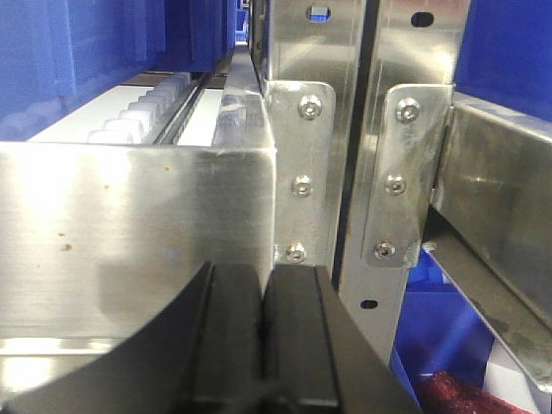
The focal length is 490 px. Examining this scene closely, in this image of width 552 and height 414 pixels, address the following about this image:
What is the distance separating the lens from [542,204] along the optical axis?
22.7 cm

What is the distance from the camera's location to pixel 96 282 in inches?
6.52

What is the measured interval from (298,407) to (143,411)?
0.072 ft

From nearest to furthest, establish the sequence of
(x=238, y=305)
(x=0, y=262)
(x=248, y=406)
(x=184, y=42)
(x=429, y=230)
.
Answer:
(x=248, y=406) < (x=238, y=305) < (x=0, y=262) < (x=429, y=230) < (x=184, y=42)

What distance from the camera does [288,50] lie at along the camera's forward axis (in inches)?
10.66

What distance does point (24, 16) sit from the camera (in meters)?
0.233

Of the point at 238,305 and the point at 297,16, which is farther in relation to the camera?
the point at 297,16

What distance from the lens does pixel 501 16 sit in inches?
16.97

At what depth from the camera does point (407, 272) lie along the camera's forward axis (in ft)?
1.162

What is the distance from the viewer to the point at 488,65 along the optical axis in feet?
1.448

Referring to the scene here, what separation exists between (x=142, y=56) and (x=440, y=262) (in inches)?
12.89

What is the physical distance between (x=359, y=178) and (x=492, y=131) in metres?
0.074

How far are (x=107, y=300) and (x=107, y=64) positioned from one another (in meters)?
0.260

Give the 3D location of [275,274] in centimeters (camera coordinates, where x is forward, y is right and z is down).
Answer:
(10.6, 0.0, 1.5)

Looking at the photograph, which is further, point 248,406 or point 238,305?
point 238,305

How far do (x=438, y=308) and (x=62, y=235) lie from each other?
833mm

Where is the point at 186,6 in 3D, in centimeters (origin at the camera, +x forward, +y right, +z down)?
(57.4, -10.7, -24.0)

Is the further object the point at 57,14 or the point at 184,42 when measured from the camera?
the point at 184,42

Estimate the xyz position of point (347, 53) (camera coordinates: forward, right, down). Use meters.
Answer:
(0.255, 0.037, -0.080)

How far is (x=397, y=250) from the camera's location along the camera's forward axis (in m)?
0.332

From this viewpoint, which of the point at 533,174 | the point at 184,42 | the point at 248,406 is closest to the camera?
the point at 248,406

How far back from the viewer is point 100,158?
0.504ft

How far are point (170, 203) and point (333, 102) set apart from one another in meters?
0.133
